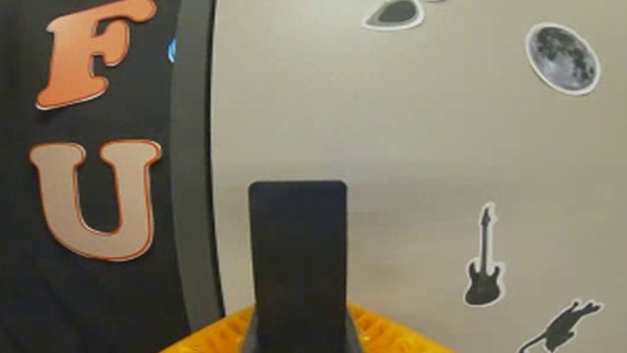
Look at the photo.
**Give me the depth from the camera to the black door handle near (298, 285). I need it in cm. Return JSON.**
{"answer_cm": 12.2}

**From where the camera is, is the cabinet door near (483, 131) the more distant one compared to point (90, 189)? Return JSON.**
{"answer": false}

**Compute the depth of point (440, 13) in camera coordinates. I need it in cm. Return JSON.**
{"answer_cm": 15.9}

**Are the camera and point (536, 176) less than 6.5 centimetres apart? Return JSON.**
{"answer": false}

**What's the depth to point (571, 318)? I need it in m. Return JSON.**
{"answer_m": 0.161}

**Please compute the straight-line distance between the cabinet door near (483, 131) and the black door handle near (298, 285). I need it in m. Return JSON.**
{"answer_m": 0.110}

